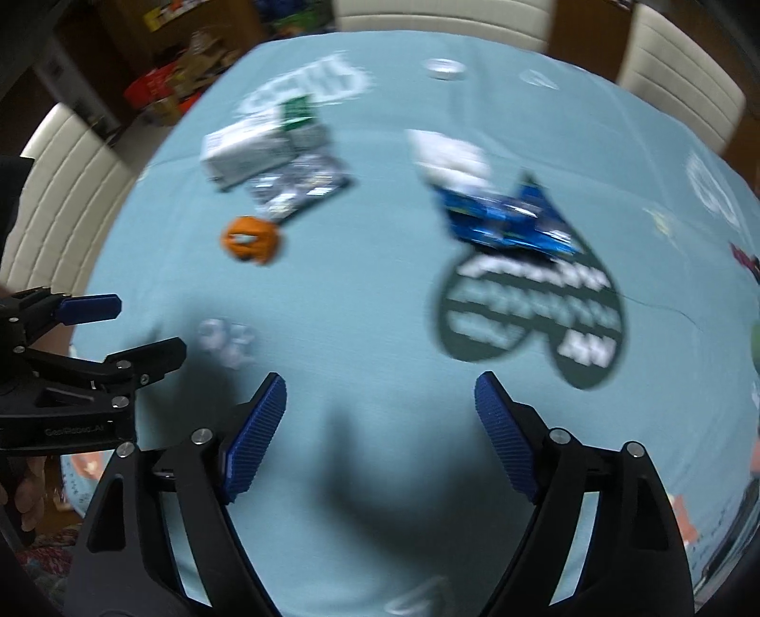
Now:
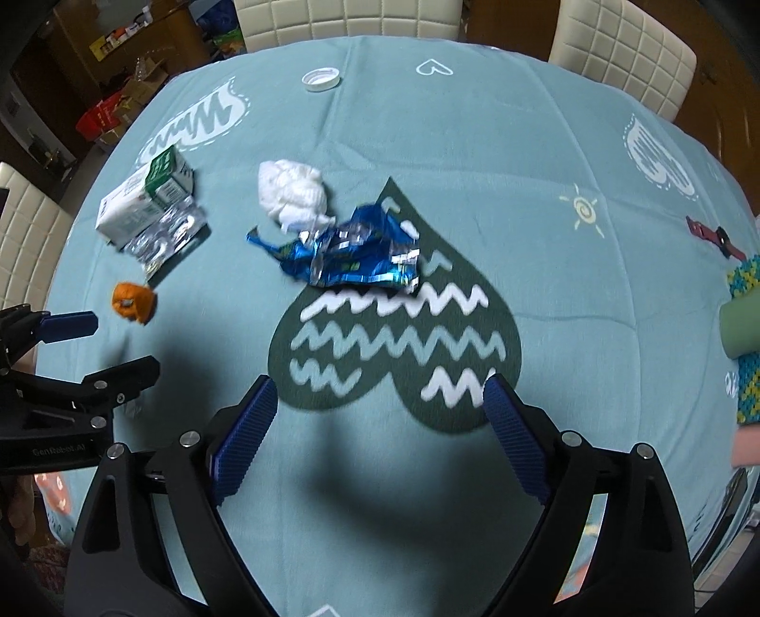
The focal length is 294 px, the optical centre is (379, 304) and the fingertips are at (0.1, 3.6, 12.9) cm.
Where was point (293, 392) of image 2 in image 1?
[452, 341]
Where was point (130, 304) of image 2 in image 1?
[251, 242]
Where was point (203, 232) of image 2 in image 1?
[344, 182]
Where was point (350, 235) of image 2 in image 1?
[516, 208]
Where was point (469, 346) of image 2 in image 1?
[596, 316]
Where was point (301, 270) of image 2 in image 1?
[466, 230]
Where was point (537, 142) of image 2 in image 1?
[626, 161]
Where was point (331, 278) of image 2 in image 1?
[502, 240]
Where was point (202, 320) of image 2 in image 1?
[348, 266]
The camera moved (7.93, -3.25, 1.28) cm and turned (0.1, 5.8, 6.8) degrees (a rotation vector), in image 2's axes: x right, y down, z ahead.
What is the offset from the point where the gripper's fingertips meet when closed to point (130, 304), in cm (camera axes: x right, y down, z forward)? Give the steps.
In image 1: (251, 242)
Lens distortion: too large to triangulate
Estimated depth ≈ 16.5 cm
Right of the camera ≈ -19.2 cm
Down from the camera ≈ 0.0 cm
Offset = (right, down, depth) − fingertips = (-19.2, 0.0, 16.5) − (0.1, 3.6, 12.9) = (-19.3, -3.6, 3.6) cm
Between the fingers? no
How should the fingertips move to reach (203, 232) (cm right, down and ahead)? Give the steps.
In image 1: (344, 182)
Lens distortion: too large to triangulate
Estimated depth ≈ 19.8 cm
Right of the camera ≈ -14.0 cm
Down from the camera ≈ -5.8 cm
Offset = (right, down, depth) − fingertips = (-14.0, -5.8, 19.8) − (0.1, 3.6, 12.9) = (-14.1, -9.4, 6.9) cm
Between the fingers? no
